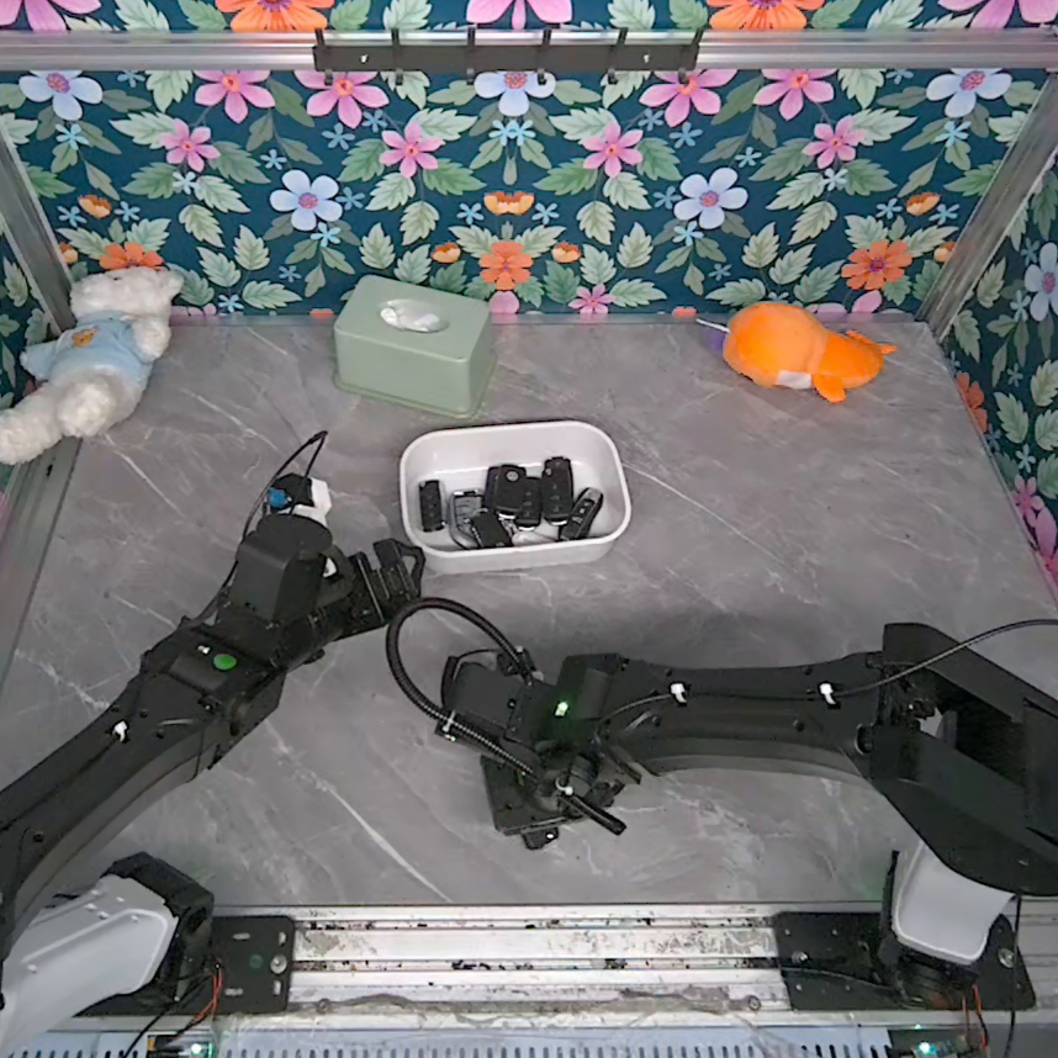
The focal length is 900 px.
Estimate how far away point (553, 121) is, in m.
1.038
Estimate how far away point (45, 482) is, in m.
1.088
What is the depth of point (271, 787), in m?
0.851
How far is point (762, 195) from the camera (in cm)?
111.2
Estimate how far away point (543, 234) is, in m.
1.159
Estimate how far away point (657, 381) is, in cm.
118.7
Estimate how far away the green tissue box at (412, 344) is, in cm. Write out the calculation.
Actual span ≈ 19.4 cm
Edges: (333, 336), (492, 352)
Span in pixels = √((492 − 333)² + (352 − 336)²) = 160 px
Depth = focal length × actual span ÷ span in pixels = 900 × 19.4 ÷ 160 = 109.1 cm
